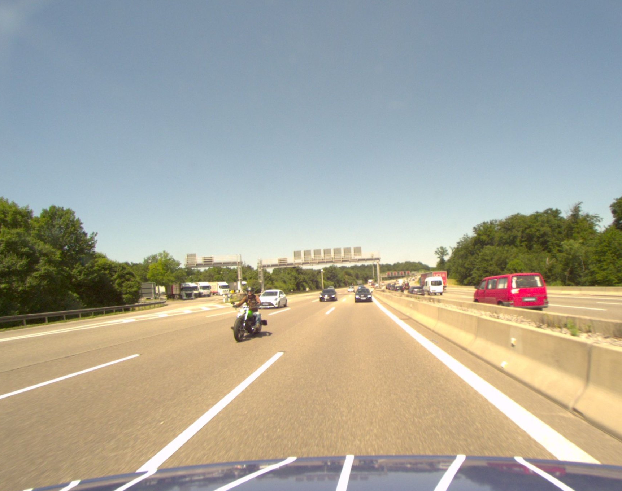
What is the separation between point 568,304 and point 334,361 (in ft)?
27.8

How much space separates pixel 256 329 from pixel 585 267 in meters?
90.9

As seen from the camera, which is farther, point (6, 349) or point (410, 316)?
point (410, 316)

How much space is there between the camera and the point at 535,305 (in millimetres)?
10953

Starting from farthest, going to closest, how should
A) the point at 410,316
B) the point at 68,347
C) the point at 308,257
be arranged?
the point at 308,257 → the point at 410,316 → the point at 68,347

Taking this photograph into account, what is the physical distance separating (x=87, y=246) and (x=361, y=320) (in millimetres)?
35964

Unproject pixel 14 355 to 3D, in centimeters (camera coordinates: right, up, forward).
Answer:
(-833, -322, 1012)

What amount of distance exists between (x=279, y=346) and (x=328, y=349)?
156cm

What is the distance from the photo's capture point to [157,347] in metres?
10.1

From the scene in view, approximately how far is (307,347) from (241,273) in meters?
49.2

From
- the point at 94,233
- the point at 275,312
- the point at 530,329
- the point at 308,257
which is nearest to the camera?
the point at 530,329

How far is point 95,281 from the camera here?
42910mm

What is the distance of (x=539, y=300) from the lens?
10.7m

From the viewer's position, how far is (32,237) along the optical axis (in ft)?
113

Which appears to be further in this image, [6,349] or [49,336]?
[49,336]

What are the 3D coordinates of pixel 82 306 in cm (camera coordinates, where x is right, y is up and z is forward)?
(-2228, -632, 3509)

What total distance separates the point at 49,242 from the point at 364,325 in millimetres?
37648

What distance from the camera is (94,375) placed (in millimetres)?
7036

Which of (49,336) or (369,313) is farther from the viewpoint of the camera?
(369,313)

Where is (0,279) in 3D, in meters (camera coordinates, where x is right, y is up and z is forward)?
(-24.13, -2.97, 29.10)

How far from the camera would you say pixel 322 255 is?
6361cm

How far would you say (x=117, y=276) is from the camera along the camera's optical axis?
45.8 meters

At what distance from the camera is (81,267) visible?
38.1 meters
